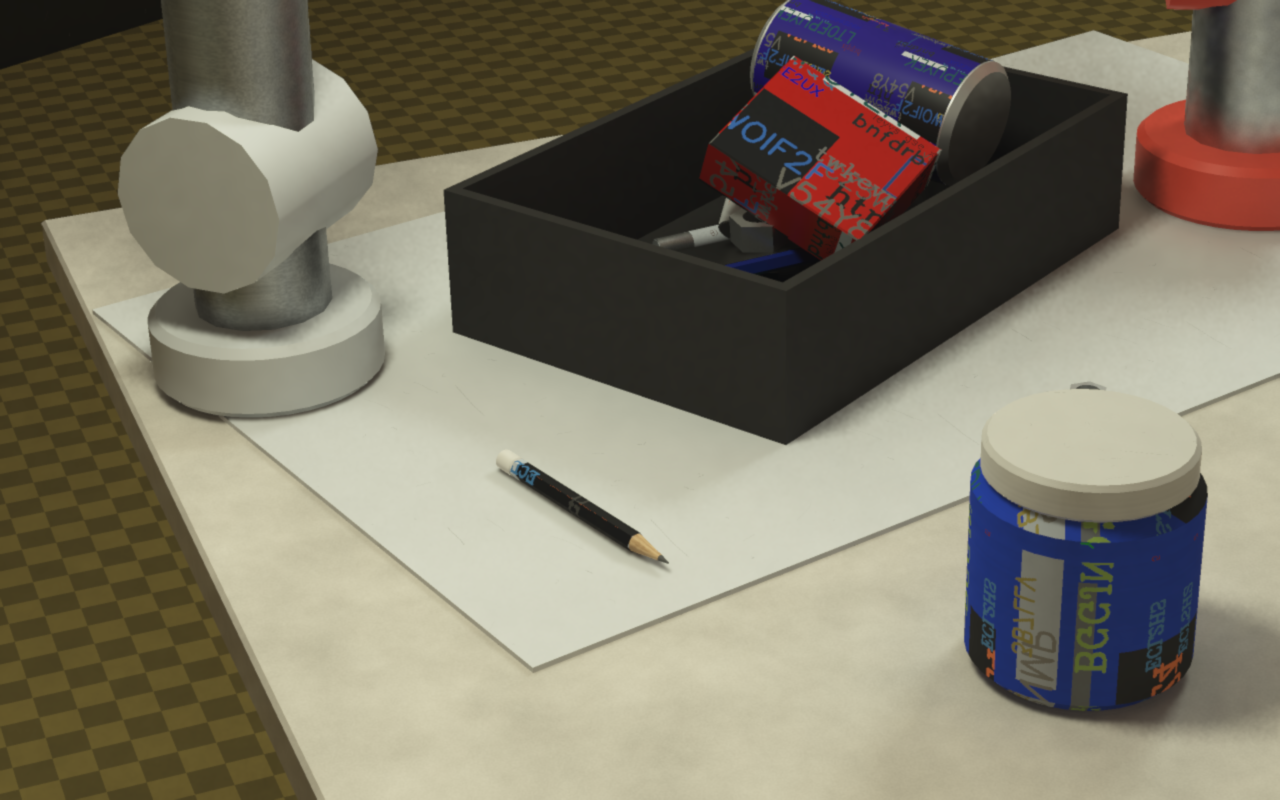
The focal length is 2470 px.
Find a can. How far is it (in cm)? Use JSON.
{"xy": [895, 77], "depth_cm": 122.8}
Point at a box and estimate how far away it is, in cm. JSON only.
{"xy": [817, 161], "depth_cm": 115.7}
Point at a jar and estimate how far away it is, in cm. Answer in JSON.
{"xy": [1085, 549], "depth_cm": 86.9}
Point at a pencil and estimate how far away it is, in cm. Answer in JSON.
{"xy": [576, 505], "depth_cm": 103.4}
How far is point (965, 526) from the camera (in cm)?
102.9
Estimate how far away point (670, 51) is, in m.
3.876
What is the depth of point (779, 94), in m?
1.176
